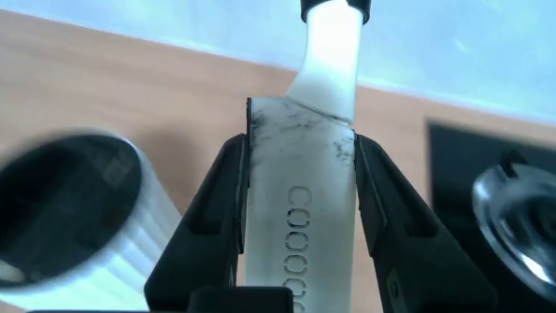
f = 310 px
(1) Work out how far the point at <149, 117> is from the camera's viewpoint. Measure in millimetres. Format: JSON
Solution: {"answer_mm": 549}
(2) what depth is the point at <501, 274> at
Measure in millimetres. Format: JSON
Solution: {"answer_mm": 410}
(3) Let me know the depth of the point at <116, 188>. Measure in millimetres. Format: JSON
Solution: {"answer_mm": 280}
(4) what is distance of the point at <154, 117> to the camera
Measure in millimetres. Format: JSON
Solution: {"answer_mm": 549}
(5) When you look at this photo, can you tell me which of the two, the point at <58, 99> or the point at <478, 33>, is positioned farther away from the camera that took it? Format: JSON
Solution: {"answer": "point at <58, 99>"}
